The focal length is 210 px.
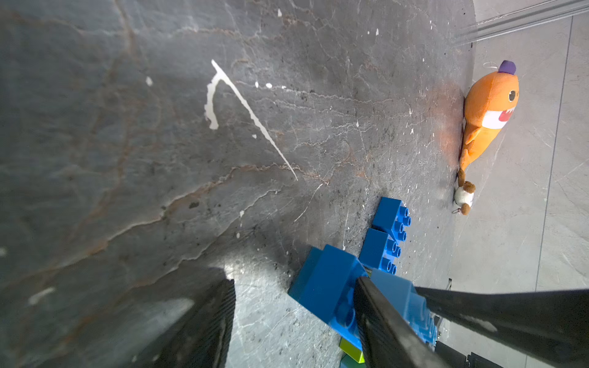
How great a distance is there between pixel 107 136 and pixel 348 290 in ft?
0.387

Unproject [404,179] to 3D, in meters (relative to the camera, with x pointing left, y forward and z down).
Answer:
(-0.136, 0.253, 0.004)

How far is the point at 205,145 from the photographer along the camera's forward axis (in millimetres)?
83

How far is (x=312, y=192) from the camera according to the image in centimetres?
13.2

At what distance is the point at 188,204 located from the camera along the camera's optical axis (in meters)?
0.080

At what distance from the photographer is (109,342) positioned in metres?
0.067

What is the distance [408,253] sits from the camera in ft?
0.970

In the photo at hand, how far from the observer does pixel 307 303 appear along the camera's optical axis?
0.363 ft

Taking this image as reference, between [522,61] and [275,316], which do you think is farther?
[522,61]

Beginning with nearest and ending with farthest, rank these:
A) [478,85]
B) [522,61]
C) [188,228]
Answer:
[188,228], [478,85], [522,61]

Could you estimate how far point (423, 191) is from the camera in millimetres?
325

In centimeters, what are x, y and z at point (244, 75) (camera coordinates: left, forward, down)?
(2.2, 9.2, -4.2)

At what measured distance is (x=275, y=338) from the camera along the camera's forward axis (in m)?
0.121

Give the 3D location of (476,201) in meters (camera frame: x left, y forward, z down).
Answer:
(-0.551, 0.618, 0.071)

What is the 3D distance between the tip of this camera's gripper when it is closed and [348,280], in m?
0.032

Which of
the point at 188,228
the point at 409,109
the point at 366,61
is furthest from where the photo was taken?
the point at 409,109

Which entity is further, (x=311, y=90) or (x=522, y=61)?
(x=522, y=61)

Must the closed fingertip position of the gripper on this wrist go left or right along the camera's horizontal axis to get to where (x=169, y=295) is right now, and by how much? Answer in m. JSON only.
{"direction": "left", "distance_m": 0.047}

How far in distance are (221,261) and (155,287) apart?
0.082 ft

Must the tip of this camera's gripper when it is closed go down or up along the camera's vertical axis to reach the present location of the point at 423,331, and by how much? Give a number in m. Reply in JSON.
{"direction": "down", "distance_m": 0.019}

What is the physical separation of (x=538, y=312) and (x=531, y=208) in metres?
0.702

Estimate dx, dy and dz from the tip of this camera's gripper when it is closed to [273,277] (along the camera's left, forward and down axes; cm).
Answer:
(1.1, 2.0, 0.3)

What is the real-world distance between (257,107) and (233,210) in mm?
46

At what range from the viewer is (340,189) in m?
0.154

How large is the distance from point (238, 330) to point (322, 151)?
10.4 cm

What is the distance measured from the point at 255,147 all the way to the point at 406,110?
0.209m

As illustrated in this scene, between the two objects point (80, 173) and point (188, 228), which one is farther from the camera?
point (188, 228)
